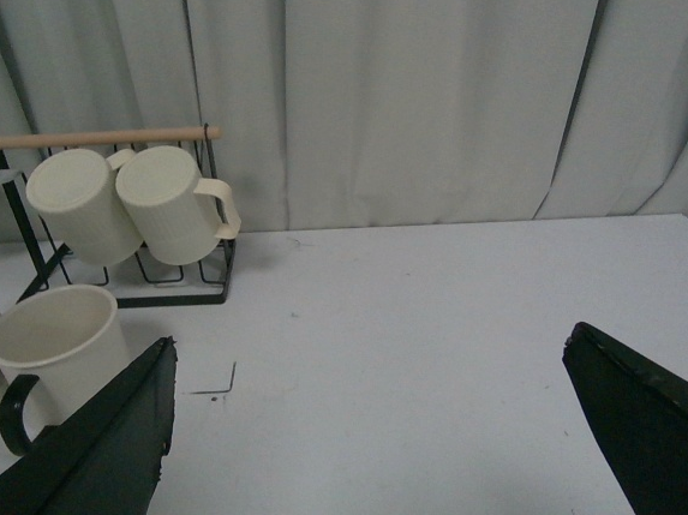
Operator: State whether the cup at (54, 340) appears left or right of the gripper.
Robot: Left!
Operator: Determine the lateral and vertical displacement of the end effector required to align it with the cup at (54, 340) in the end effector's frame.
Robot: It's 9.2 in to the left and 8.6 in down in the gripper's frame.
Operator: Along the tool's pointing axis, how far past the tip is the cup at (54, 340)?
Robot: About 9.2 in along the axis.
